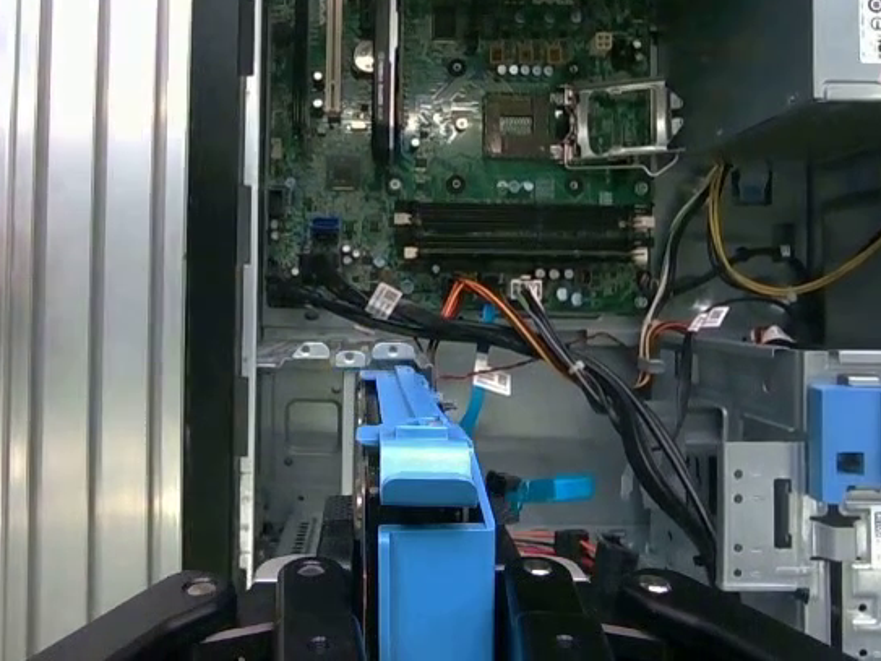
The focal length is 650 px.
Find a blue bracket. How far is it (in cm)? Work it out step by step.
Pixel: (849, 418)
Opposite edges: (850, 387), (850, 488)
Span in the image = 488 - 387 = 101 px
Real span: about 4.0 cm
Depth = focal length * real span / span in the image = 650 * 4.0 / 101 = 25.7 cm
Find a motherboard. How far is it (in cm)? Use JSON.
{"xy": [427, 56], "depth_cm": 41.1}
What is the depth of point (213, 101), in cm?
25.2
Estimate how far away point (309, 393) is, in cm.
41.9
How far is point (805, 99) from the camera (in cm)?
27.3
